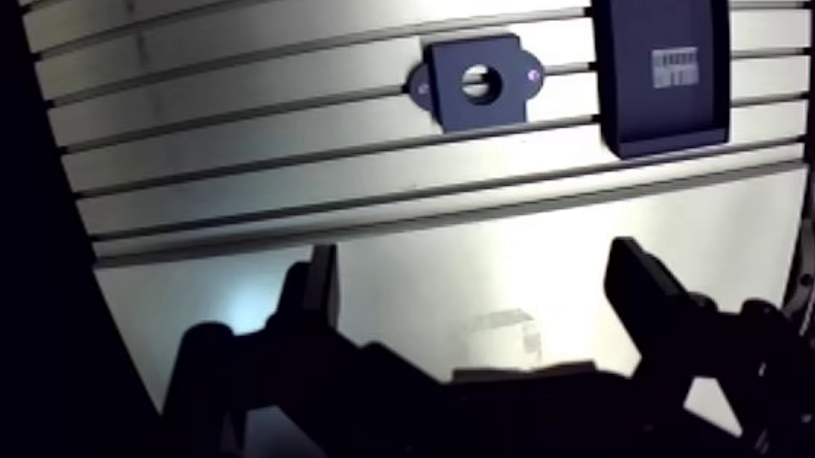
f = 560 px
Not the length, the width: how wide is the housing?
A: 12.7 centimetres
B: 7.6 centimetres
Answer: B
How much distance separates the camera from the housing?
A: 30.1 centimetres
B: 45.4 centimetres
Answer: B
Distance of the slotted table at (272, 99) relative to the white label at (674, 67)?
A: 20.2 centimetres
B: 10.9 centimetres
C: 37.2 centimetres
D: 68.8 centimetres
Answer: C
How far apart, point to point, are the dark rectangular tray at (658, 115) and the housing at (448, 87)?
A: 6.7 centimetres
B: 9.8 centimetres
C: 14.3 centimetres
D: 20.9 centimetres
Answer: D
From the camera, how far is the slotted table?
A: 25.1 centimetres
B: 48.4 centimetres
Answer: B
